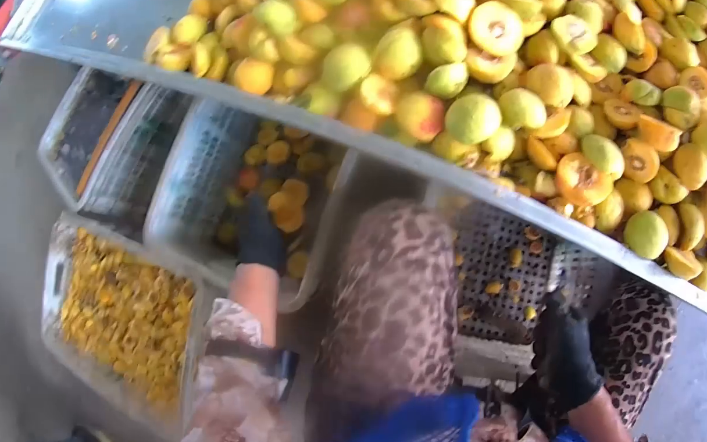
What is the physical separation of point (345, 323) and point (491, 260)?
498 mm

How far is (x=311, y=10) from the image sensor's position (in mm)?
397

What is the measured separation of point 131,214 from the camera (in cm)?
88.4

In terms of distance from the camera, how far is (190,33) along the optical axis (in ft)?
1.512

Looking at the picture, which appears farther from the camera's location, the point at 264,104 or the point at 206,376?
the point at 264,104

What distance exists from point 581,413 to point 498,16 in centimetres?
47.8

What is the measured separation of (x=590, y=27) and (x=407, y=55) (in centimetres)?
25.4

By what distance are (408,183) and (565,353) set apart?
1.428 feet

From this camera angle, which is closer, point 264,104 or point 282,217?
point 264,104

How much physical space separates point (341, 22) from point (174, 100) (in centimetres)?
59.7

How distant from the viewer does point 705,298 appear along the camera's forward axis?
0.299 m

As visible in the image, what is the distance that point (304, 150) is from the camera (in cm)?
85.6

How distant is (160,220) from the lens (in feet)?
2.052

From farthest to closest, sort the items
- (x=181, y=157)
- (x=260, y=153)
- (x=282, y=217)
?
(x=260, y=153) → (x=181, y=157) → (x=282, y=217)

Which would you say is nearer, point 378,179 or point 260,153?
point 378,179

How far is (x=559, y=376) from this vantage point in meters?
0.367

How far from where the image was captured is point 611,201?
1.113 ft

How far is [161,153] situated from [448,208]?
0.798 meters

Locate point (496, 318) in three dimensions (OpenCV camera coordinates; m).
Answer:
(0.324, 0.223, 0.750)

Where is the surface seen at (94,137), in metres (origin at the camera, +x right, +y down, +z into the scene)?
(-0.670, -0.218, 0.724)

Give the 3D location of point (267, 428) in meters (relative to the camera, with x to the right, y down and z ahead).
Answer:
(-0.071, 0.162, 0.242)

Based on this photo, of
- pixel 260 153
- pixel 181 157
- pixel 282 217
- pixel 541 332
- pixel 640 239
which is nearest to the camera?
pixel 640 239

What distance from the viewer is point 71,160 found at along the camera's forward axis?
26.78 inches
